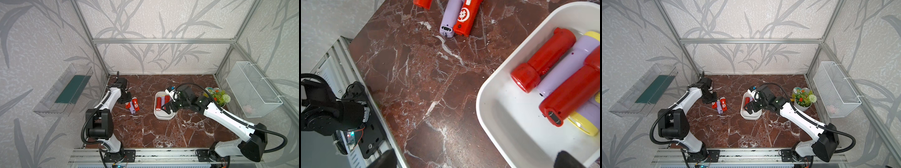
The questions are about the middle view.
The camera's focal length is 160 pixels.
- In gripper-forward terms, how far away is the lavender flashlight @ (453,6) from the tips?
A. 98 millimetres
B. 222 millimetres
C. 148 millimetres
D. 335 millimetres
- D
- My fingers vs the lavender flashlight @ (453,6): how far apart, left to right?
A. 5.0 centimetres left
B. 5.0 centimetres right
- A
